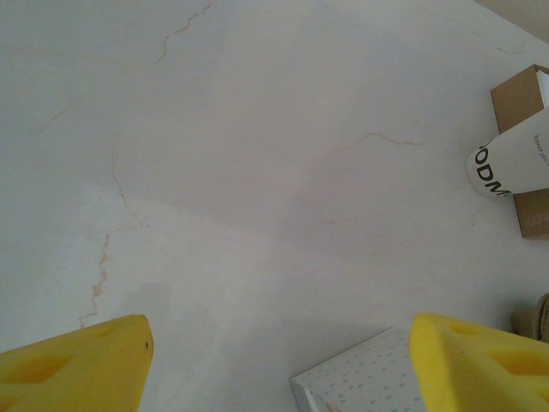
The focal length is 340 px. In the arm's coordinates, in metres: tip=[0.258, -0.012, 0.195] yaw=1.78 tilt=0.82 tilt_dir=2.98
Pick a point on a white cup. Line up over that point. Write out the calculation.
White cup: pixel (509, 165)
Where the gripper would land: (194, 319)
Offset right in the picture ≈ 0.304 m
Offset up in the picture ≈ 0.147 m
Picture right, in the arm's axes = (cos(yaw), sin(yaw)) = (cos(1.78), sin(1.78)) = (-0.208, 0.978)
Picture up, in the arm's axes = (-sin(yaw), cos(yaw)) = (-0.978, -0.208)
Move = offset right × picture right + offset up × picture up = 0.304 × (-0.208, 0.978) + 0.147 × (-0.978, -0.208) = (-0.207, 0.267) m
Goal = tip + move = (0.258, -0.012) + (-0.207, 0.267) = (0.051, 0.255) m
Distance to move = √((-0.207)² + 0.267²) = 0.338 m
Already lined up (within 0.02 m)? 0.338 ≥ 0.02, so no
